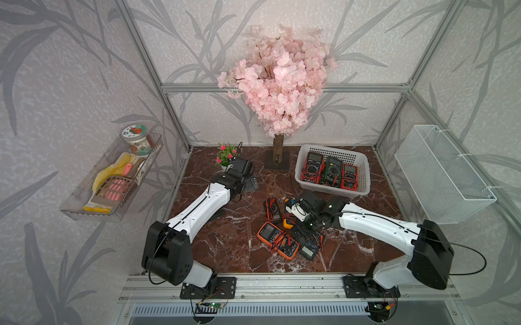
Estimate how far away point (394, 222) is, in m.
0.480
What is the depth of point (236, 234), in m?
0.889
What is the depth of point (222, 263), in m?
0.809
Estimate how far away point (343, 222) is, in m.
0.548
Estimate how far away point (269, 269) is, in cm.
79.6
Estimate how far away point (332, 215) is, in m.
0.562
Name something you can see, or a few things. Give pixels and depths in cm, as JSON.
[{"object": "red ANENG DT9205A multimeter", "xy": [313, 171], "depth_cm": 100.3}, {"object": "large green multimeter", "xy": [333, 166], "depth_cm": 104.0}, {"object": "small black clamp multimeter", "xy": [272, 213], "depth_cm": 90.6}, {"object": "aluminium front rail", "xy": [260, 285], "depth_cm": 76.6}]
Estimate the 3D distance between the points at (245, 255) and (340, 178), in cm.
57.2
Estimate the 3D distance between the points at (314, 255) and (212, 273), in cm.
39.2
